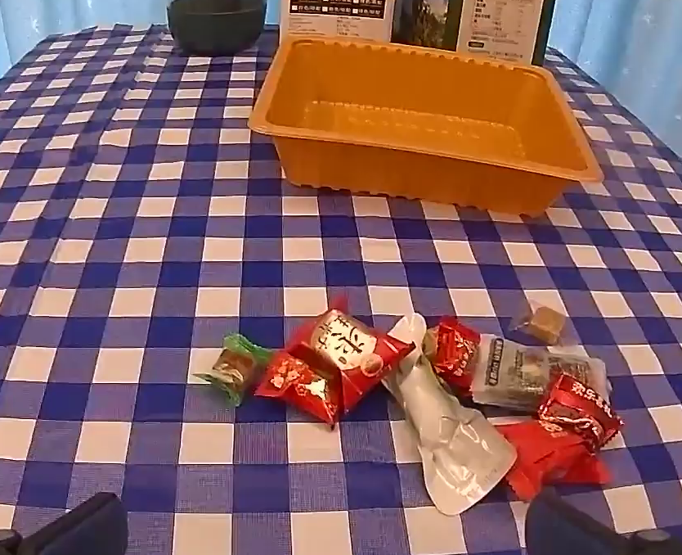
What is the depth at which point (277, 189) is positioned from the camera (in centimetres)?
49.4

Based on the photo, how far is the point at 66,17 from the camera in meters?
1.037

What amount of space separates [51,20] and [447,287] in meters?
1.029

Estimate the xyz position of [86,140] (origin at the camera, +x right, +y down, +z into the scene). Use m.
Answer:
(-0.240, -0.135, 0.536)

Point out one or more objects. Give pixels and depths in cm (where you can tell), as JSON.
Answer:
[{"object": "orange tray", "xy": [277, 115]}, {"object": "clear-wrapped brown cube", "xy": [540, 322]}, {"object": "small green-wrapped candy", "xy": [234, 365], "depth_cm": 33.2}, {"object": "white pouch", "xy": [455, 430], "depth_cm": 29.6}]

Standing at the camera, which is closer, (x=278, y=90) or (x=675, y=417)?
(x=675, y=417)

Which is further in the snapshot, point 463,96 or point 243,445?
point 463,96

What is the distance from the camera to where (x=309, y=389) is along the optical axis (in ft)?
1.043

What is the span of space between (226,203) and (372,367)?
0.213 meters

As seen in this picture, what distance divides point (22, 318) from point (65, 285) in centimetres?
4.1

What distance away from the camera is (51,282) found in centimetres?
38.9

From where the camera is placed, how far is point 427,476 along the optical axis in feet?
0.967

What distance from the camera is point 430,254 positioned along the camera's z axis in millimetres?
447

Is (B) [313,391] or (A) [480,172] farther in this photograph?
(A) [480,172]

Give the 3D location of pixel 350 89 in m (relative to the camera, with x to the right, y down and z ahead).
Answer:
(0.010, -0.193, 0.607)

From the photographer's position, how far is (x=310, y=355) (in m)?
0.337

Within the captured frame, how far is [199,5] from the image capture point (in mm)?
710

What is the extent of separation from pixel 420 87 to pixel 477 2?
4.87 inches
